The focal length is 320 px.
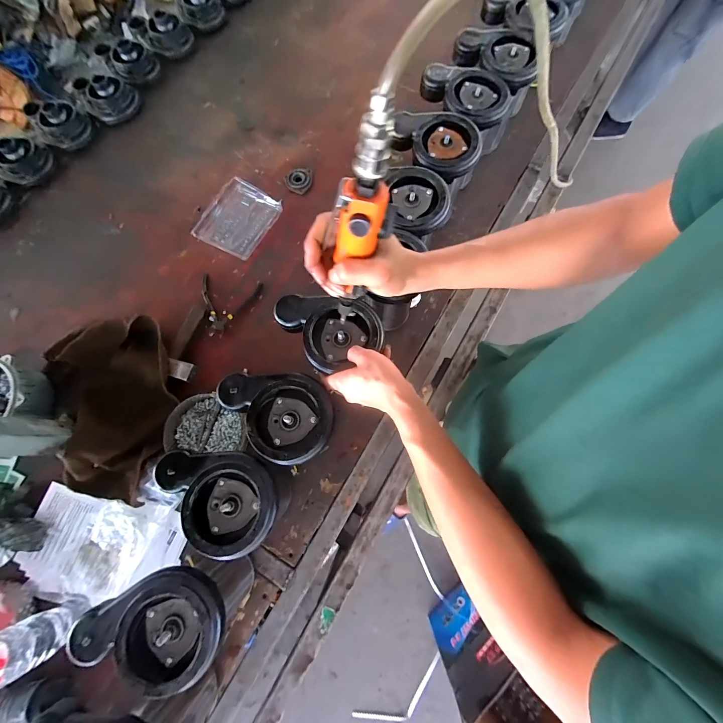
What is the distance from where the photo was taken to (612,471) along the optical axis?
0.228 metres

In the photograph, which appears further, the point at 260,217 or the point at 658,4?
the point at 658,4

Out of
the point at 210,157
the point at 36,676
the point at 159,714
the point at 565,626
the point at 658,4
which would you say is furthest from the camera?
the point at 658,4

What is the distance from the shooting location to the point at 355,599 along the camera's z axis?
116.8cm

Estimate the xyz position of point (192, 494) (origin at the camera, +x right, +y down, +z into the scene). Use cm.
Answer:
(-21.6, 17.0, 40.8)

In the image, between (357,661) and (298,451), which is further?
(357,661)

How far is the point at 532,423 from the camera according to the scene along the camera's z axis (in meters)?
0.312

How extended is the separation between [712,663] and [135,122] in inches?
49.12

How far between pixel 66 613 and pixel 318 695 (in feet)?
3.198

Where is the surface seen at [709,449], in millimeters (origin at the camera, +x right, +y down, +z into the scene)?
(196, 49, 179)

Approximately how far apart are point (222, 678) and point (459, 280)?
2.296 ft

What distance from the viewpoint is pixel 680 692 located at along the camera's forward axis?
15.9 cm

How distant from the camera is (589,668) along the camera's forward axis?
21.9 cm

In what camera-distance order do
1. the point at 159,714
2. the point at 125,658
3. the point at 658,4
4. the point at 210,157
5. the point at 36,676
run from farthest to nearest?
1. the point at 658,4
2. the point at 210,157
3. the point at 36,676
4. the point at 159,714
5. the point at 125,658

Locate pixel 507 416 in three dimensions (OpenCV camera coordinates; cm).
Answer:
(15.9, 6.0, 34.6)

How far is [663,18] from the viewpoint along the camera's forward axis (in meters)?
1.332

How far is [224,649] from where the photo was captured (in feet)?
1.704

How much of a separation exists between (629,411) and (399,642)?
4.473 feet

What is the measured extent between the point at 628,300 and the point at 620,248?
127 millimetres

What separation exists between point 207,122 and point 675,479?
3.534 ft

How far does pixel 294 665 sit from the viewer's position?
1.665 ft

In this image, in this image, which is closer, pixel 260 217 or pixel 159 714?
pixel 159 714

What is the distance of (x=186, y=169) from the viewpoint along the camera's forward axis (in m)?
0.779
